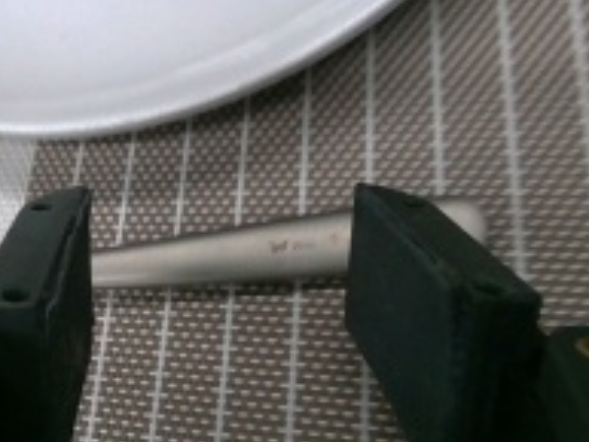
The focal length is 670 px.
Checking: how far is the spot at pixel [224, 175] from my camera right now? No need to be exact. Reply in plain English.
Somewhere near 14cm.
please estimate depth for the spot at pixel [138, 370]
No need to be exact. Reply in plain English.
The depth is 13cm.
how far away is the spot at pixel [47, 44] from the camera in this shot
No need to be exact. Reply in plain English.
It's 15cm away.
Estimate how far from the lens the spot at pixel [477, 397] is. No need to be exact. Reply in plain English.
Maybe 7cm.
